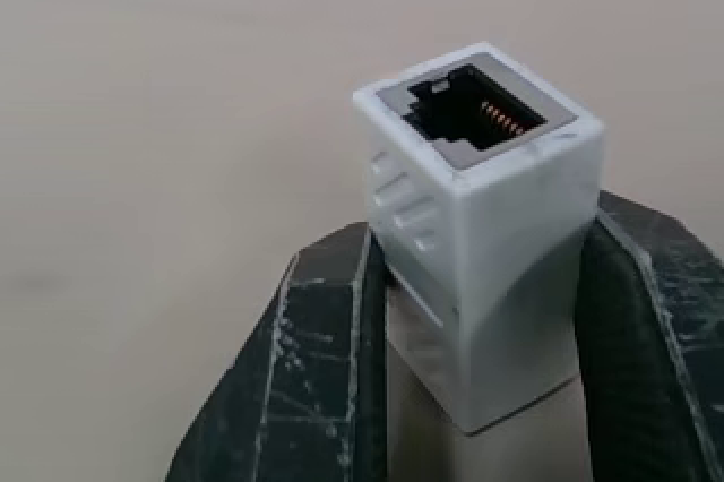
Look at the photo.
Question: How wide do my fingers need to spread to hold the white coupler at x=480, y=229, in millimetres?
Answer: 21 millimetres

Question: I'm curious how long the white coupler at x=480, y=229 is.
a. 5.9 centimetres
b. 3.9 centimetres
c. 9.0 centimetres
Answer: b. 3.9 centimetres

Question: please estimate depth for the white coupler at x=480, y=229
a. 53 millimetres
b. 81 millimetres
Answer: b. 81 millimetres

